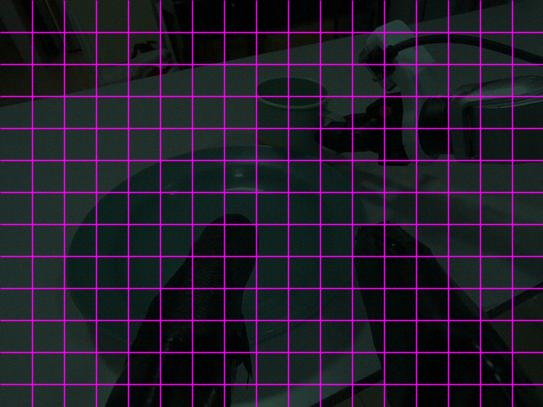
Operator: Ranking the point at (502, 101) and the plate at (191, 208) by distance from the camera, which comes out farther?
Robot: plate at (191, 208)
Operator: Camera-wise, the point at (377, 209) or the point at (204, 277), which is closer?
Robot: point at (204, 277)
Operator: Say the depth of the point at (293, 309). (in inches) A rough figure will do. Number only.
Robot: 9
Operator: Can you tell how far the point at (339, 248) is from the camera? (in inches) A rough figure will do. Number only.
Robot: 10
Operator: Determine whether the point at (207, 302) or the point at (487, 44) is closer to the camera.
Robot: point at (207, 302)
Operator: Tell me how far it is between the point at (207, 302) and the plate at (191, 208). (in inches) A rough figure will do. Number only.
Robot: 11
